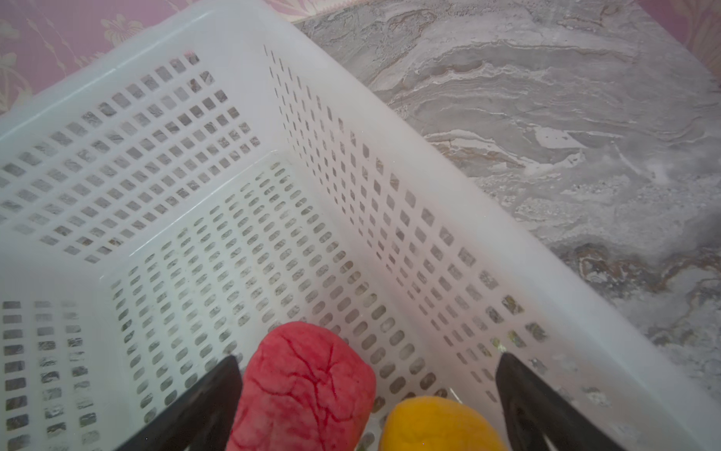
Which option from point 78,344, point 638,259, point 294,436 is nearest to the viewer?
point 294,436

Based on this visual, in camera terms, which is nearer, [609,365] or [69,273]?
[609,365]

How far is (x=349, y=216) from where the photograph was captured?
185mm

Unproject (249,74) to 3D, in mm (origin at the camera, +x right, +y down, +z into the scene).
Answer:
(-80, -103, 189)

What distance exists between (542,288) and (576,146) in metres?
0.187

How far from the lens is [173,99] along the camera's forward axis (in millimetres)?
181

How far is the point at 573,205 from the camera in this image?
0.610ft

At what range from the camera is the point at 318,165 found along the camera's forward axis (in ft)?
0.623

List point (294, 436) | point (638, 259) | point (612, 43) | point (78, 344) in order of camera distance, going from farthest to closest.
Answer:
point (612, 43) > point (78, 344) > point (638, 259) > point (294, 436)

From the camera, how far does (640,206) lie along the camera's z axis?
0.584 ft

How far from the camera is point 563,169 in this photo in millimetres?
197

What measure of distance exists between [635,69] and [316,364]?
33.2cm

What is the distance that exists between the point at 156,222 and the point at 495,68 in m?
0.334

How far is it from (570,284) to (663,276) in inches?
6.13

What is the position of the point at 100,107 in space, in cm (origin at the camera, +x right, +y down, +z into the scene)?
(-16.4, -7.0, 16.7)

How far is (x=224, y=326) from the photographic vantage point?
19.2cm

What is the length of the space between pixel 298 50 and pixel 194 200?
0.165 m

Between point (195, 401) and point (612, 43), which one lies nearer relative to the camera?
point (195, 401)

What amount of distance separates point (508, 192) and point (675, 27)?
237mm

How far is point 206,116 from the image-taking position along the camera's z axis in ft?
0.651

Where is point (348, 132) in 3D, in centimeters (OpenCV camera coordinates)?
(-0.6, -4.2, 12.5)

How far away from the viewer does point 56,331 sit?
18.8 centimetres

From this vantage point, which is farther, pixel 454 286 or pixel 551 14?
pixel 551 14
